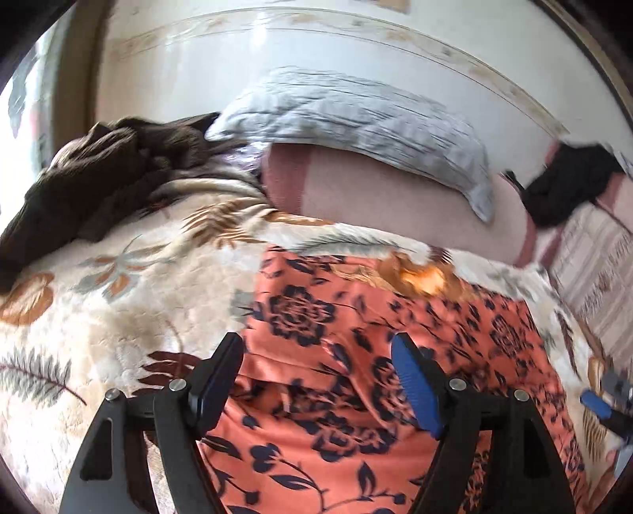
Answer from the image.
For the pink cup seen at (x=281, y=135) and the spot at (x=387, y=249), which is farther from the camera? not in view
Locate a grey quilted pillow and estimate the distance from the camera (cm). (x=356, y=115), 36.7 cm
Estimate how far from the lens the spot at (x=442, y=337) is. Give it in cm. 21.4
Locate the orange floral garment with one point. (x=336, y=316)
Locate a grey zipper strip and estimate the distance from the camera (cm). no grey zipper strip in view
